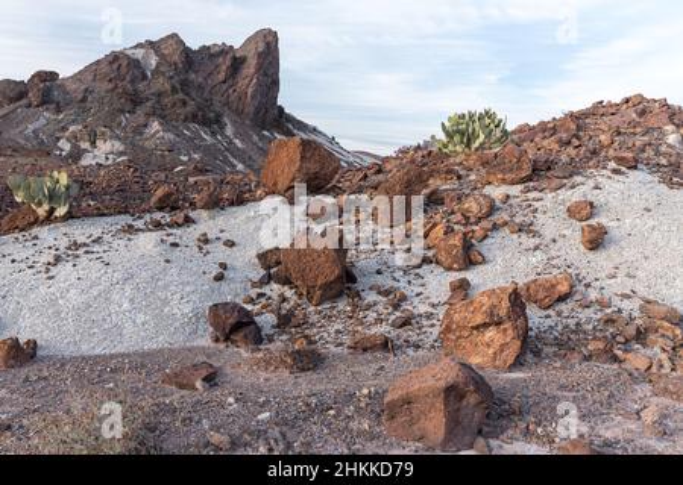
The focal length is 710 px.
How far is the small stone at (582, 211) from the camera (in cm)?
864.1
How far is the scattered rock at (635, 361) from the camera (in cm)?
642.2
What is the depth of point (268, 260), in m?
8.289
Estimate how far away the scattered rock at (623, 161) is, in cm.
960.9
